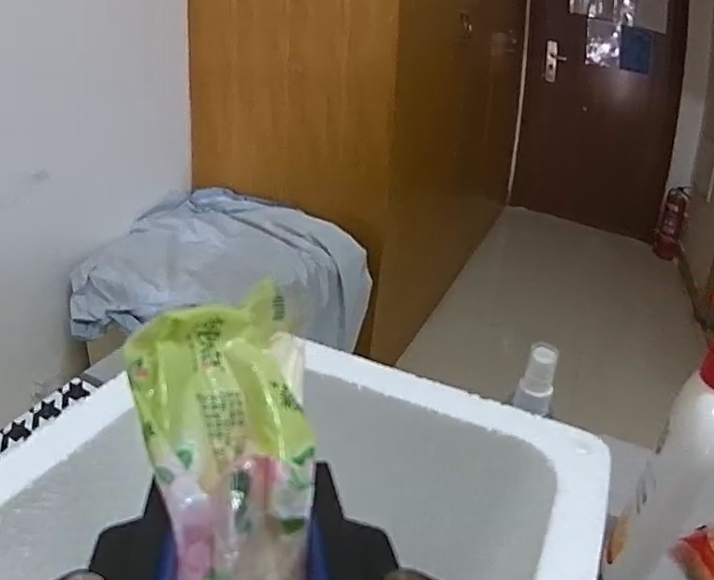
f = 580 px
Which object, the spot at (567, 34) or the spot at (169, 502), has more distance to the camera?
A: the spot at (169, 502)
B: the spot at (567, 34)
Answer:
B
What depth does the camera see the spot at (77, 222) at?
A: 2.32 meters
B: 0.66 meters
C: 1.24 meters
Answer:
C
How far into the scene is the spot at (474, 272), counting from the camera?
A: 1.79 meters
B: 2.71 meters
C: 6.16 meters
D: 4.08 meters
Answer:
B
